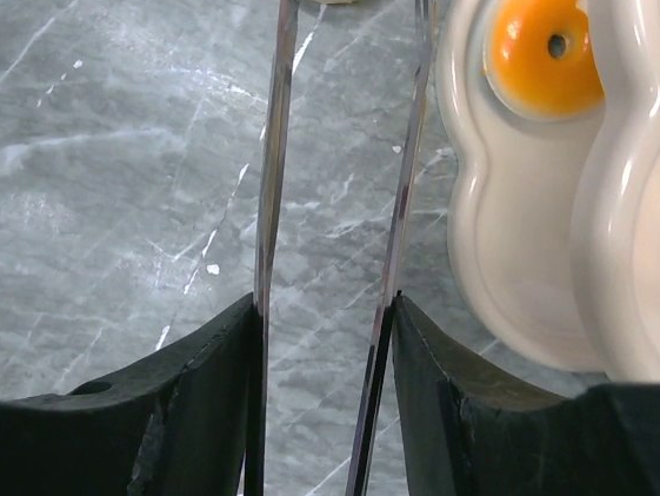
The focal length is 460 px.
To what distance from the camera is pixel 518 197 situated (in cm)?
25.4

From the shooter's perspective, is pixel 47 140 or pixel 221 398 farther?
pixel 47 140

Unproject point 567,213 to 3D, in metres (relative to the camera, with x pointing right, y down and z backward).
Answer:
(0.135, -0.019, -0.257)

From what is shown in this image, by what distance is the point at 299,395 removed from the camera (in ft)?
0.898

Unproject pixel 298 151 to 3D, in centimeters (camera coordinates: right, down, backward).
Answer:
(-1.7, -5.2, -25.3)

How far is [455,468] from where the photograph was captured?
62 millimetres

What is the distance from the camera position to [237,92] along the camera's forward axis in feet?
0.812

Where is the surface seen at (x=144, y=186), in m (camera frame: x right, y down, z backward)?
(-0.101, -0.033, -0.253)

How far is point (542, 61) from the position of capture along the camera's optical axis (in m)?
0.214

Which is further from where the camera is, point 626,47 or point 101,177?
point 101,177

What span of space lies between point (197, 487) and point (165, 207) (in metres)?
0.194

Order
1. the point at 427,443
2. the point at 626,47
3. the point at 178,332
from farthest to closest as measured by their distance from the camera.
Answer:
the point at 178,332
the point at 626,47
the point at 427,443

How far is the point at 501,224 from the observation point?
0.256 metres

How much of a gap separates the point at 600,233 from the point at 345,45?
0.560 feet

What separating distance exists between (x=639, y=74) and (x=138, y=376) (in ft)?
0.458

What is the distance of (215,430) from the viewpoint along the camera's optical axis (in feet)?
0.315

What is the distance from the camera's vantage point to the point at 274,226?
0.258 meters

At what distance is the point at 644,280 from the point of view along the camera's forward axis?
0.127m

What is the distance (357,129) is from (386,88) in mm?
27

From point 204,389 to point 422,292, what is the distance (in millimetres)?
194

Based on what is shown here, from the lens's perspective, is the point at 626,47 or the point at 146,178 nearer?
the point at 626,47

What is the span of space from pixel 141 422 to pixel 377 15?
23.8 centimetres

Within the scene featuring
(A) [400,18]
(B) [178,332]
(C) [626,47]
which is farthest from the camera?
(B) [178,332]
